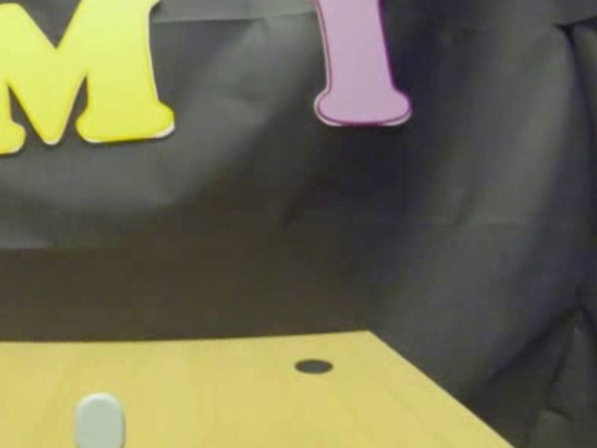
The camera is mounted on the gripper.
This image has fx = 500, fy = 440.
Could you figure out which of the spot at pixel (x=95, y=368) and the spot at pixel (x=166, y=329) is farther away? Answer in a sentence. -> Between the spot at pixel (x=95, y=368) and the spot at pixel (x=166, y=329), the more distant from the lens is the spot at pixel (x=166, y=329).
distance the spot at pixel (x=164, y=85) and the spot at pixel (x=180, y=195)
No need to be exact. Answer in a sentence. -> Measured in 3D, the distance from the spot at pixel (x=164, y=85) to the spot at pixel (x=180, y=195) is 19 cm.
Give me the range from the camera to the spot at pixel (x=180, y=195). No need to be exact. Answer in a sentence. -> The distance from the camera to the spot at pixel (x=180, y=195) is 69 cm.
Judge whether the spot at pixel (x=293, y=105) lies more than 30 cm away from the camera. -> Yes.
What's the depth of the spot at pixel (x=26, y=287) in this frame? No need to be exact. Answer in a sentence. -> Measured from the camera, the spot at pixel (x=26, y=287) is 66 cm away.
